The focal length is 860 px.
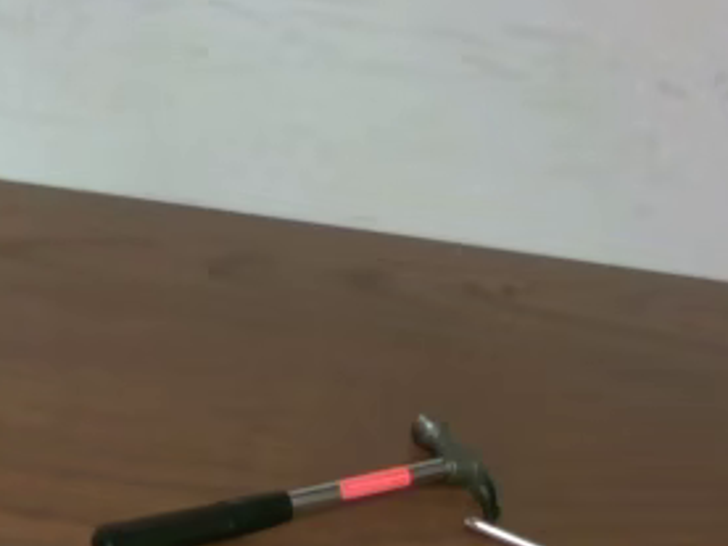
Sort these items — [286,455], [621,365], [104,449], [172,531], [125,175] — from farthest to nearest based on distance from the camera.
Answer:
[125,175] > [621,365] > [286,455] > [104,449] > [172,531]

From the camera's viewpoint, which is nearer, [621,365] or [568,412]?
[568,412]

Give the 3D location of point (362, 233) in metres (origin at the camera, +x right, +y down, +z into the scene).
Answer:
(-0.004, -0.027, 0.623)

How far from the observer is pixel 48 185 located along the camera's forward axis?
58.4cm

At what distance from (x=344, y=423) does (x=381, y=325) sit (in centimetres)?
10.5

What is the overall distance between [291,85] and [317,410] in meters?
0.251

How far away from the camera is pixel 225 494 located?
351mm

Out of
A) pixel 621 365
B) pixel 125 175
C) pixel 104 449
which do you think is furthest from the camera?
pixel 125 175

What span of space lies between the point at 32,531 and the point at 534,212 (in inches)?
17.23

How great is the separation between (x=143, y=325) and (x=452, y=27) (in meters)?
0.282

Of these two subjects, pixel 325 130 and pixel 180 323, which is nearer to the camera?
pixel 180 323

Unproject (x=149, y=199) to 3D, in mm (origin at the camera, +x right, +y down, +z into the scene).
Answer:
(-154, -53, 601)

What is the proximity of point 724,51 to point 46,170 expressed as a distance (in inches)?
17.89

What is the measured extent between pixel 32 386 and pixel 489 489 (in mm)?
213

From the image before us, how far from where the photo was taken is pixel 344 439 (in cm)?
40.4

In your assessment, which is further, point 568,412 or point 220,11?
point 220,11

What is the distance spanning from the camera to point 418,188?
2.046 feet

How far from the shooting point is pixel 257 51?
1.858 feet

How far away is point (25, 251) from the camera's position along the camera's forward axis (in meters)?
0.494

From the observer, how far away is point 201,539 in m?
0.320

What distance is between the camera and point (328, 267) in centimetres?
56.3

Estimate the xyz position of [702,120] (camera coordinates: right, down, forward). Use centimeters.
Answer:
(22.0, -10.0, 62.7)

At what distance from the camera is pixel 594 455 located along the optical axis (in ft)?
1.437
